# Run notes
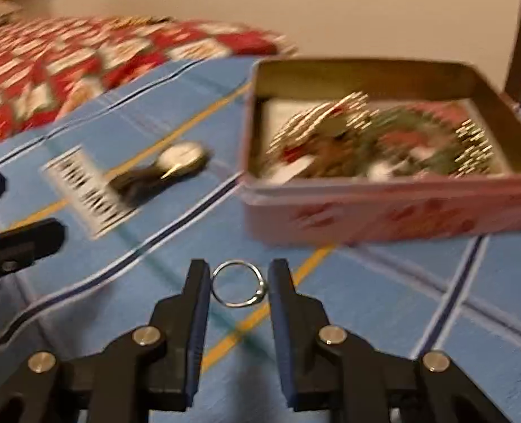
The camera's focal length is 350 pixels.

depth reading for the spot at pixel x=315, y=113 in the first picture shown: 24.6 centimetres
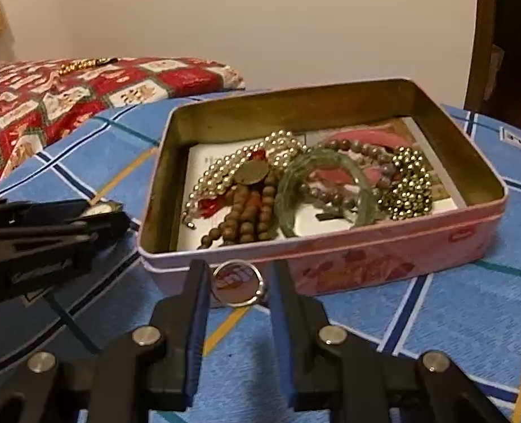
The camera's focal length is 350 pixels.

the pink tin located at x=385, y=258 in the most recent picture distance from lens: 16.7 centimetres
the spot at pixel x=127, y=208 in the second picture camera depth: 25.0 centimetres
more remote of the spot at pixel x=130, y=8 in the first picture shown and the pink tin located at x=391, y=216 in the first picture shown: the spot at pixel x=130, y=8 in the first picture shown
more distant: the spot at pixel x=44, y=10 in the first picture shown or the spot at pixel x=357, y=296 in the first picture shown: the spot at pixel x=44, y=10 in the first picture shown
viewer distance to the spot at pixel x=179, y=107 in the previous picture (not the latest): 30.3 centimetres
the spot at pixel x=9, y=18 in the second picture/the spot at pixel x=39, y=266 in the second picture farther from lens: the spot at pixel x=9, y=18 in the second picture
